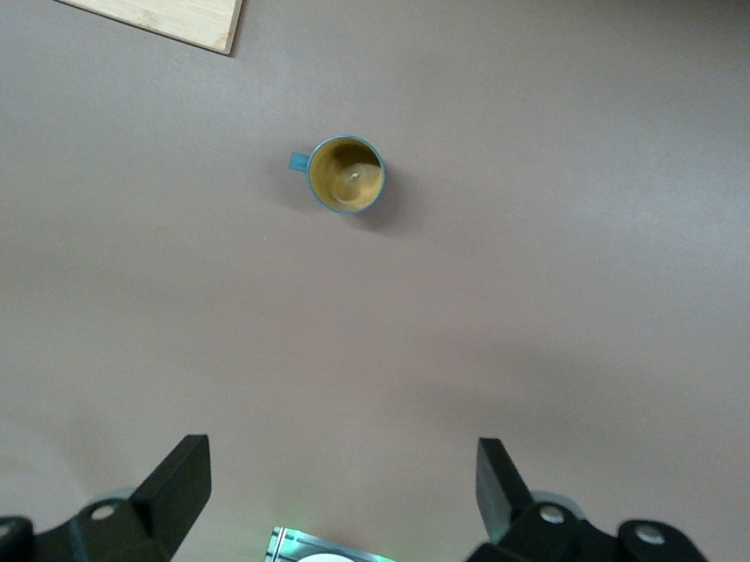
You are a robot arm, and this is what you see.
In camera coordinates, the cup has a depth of 0.565 m.
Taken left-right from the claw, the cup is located 0.026 m to the left.
